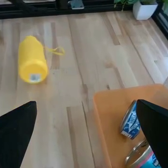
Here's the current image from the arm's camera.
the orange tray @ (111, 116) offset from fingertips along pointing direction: 23.8 centimeters
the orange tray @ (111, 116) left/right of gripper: Right
